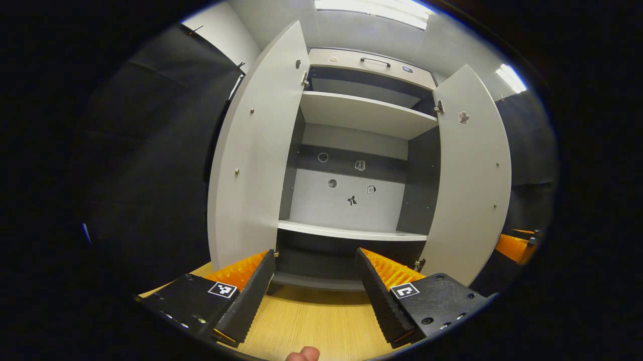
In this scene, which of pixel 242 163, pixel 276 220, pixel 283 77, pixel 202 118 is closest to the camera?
pixel 242 163

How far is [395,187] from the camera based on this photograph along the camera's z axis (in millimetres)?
641

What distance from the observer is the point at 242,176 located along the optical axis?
19.9 cm

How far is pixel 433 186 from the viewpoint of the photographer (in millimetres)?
417

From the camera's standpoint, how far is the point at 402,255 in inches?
20.14

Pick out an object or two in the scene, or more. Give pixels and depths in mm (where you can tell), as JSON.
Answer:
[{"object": "light wooden floor", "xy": [311, 320]}, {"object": "tall grey double-door shoe cabinet", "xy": [351, 150], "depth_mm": 647}]

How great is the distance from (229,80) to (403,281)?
1.206m

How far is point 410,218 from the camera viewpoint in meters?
0.538

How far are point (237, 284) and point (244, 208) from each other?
0.512ft

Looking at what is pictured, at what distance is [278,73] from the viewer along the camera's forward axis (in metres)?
0.213

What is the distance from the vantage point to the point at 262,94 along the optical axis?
0.630ft

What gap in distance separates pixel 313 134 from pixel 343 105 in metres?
0.249

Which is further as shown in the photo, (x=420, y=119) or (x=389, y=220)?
(x=389, y=220)

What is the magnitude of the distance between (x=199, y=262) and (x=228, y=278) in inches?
38.63

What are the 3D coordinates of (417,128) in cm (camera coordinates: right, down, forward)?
(34.8, -22.6, 47.2)

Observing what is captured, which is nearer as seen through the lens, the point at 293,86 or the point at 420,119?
the point at 293,86

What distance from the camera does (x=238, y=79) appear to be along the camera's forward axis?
761 millimetres

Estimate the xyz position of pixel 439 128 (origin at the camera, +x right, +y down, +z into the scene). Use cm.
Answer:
(37.2, -19.4, 37.2)
